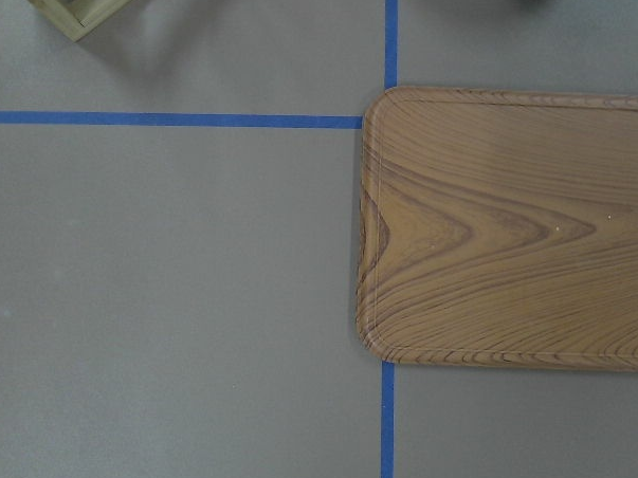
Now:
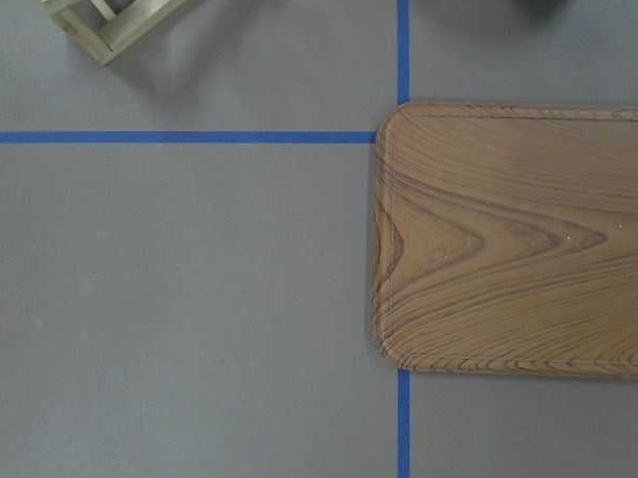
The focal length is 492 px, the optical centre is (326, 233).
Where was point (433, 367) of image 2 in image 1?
[418, 359]
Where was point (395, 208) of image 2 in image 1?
[381, 197]
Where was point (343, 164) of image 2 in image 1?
[328, 150]
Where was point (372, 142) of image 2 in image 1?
[359, 127]
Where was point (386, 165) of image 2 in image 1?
[372, 152]
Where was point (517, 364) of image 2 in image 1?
[504, 356]
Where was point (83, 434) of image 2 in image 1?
[54, 429]
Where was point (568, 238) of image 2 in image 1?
[557, 229]
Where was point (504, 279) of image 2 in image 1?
[491, 270]
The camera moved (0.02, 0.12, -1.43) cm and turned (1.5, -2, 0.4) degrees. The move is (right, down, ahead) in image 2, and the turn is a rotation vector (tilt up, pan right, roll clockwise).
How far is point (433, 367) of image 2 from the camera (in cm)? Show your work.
Match in image 1: (418, 359)
Lens distortion: small
Without the rotation = (418, 359) rotated by (-1.5, 2, -0.4) degrees = (438, 373)
Parallax in y = 373 - 367 = 6 px, too small to triangulate
Estimated depth ≈ 38.9 cm
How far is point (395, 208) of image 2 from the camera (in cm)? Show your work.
Match in image 1: (381, 197)
Lens distortion: small
Without the rotation = (381, 197) rotated by (-1.5, 2, -0.4) degrees = (398, 209)
Parallax in x = 398 - 395 = 3 px, too small to triangulate
Estimated depth ≈ 39.7 cm
